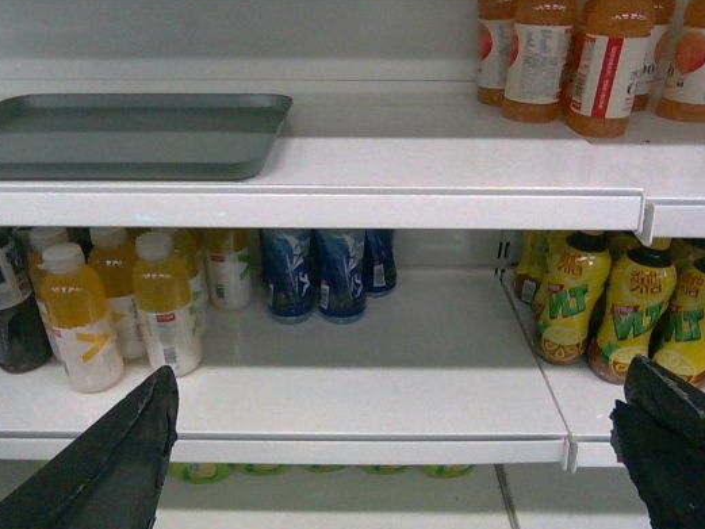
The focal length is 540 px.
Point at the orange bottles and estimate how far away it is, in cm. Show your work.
Location: (608, 31)
Edge pixels: (583, 25), (649, 38)
Size in pixels = sqrt((649 - 583)**2 + (38 - 25)**2) = 67 px
Actual size ~ 6.7 cm
Depth = focal length * actual size / size in pixels = 540 * 6.7 / 67 = 54.0 cm
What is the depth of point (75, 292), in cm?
60.0
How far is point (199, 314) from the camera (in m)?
0.69
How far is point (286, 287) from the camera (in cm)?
75.8
